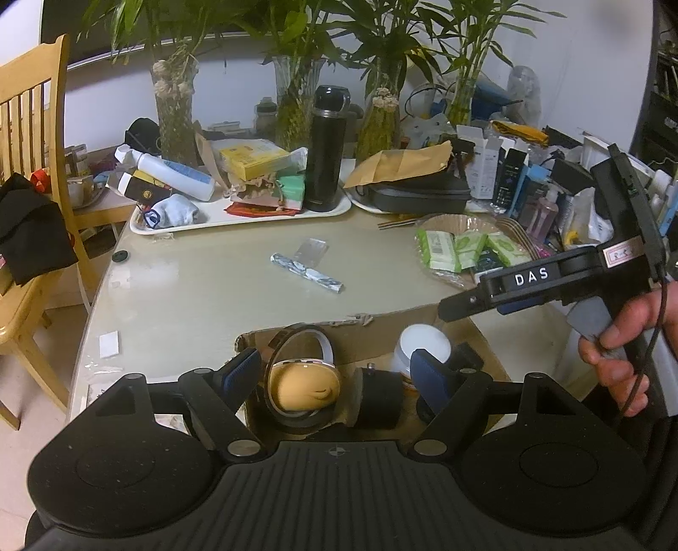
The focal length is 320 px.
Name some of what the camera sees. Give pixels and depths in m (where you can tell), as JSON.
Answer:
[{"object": "black cylinder", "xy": [379, 396], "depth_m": 0.260}, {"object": "brown tape ring", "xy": [297, 339]}]

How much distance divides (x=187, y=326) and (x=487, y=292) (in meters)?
0.336

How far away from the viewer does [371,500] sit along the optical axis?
0.046 metres

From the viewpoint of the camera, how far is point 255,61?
90.0 cm

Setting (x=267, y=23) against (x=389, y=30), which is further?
(x=389, y=30)

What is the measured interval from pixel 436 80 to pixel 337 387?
1298 mm

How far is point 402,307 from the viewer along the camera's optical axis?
0.431 m

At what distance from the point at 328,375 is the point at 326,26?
617 millimetres

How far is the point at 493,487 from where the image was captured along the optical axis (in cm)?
4.5

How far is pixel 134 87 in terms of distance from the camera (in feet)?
2.635

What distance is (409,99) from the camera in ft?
3.562

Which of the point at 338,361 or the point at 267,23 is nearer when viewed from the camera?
the point at 338,361

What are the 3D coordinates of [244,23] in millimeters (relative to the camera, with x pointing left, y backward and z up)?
(181, -445, 510)

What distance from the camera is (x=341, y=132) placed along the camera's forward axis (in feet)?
1.680

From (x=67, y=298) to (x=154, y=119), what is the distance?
28.90 inches

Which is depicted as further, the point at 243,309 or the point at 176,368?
the point at 243,309

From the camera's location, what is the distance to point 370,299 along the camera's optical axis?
436 mm

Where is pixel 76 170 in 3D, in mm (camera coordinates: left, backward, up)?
(895, -758, 389)
